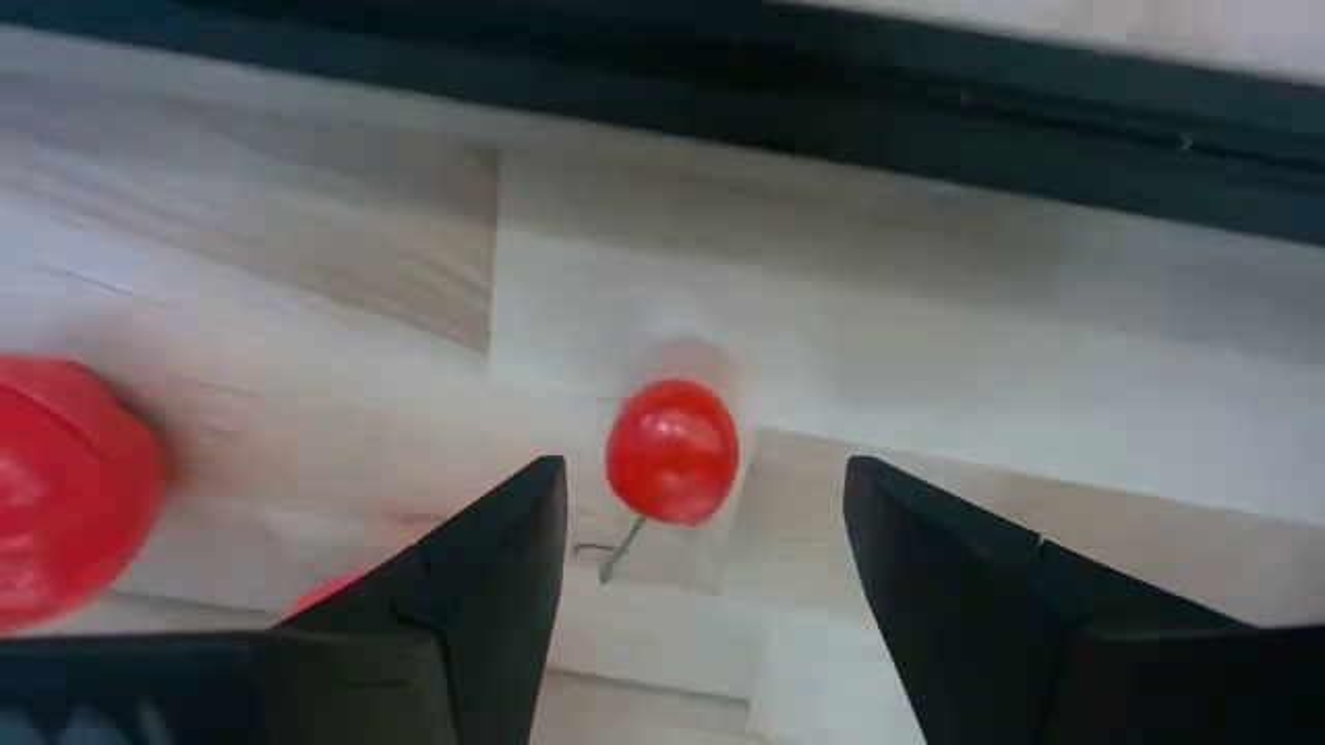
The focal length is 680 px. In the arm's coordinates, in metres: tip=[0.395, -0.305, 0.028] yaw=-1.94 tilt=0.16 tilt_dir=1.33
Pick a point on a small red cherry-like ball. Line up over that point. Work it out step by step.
Small red cherry-like ball: at (671, 450)
Going straight down, the gripper lands at: (728, 453)
Offset right in the picture ≈ -0.010 m
Offset up in the picture ≈ 0.001 m
Picture right, in the arm's axes = (cos(yaw), sin(yaw)) = (cos(-1.94), sin(-1.94)) = (-0.361, -0.933)
Picture up, in the arm's axes = (-sin(yaw), cos(yaw)) = (0.933, -0.361)
Move = offset right × picture right + offset up × picture up = -0.010 × (-0.361, -0.933) + 0.001 × (0.933, -0.361) = (0.005, 0.009) m
Target = tip + move = (0.395, -0.305) + (0.005, 0.009) = (0.400, -0.296) m
Length of the move = √(0.005² + 0.009²) = 0.010 m
Lined up before moving (within 0.02 m)? 0.010 < 0.02, so yes
